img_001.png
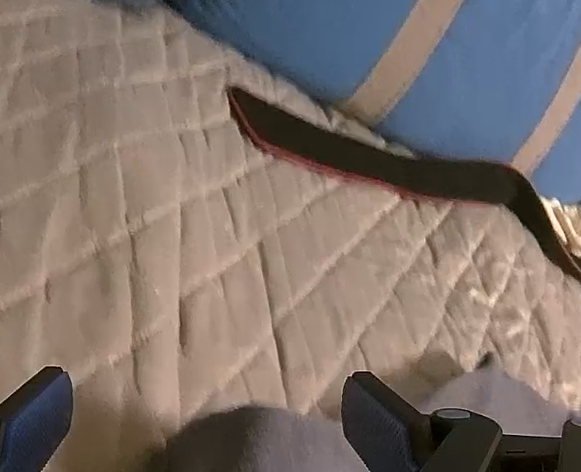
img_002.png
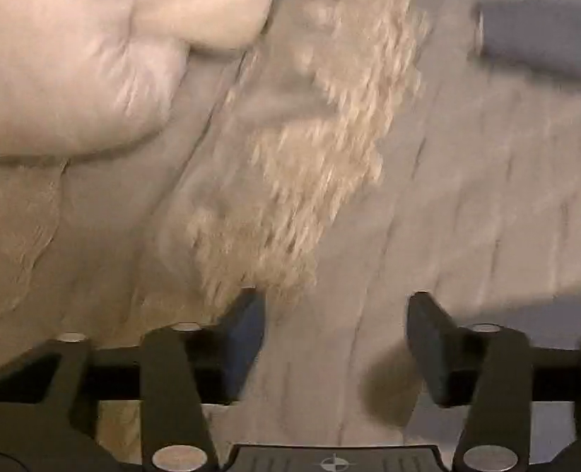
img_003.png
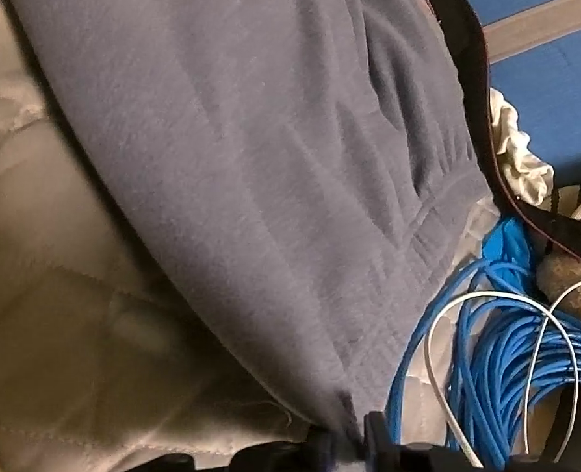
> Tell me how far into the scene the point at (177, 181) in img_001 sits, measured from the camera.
Approximately 34.1 centimeters.
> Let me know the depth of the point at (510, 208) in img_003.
It's roughly 44.2 centimeters from the lens.
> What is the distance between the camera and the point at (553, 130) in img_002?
Around 30.3 centimeters.
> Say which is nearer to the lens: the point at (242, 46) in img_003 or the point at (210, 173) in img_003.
The point at (210, 173) in img_003, I think.
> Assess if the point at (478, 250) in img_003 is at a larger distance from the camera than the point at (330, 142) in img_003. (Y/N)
Y
